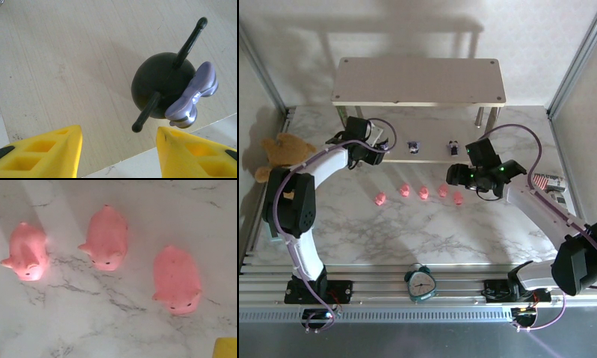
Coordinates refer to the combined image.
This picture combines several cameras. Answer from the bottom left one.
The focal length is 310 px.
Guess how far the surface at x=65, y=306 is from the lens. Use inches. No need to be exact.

10 in

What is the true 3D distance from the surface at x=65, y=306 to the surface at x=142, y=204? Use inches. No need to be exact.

4 in

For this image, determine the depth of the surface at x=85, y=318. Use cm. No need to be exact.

26 cm

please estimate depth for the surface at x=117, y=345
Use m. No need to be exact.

0.25 m

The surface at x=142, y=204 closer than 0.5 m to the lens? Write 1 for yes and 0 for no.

1

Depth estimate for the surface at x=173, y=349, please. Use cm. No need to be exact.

24 cm

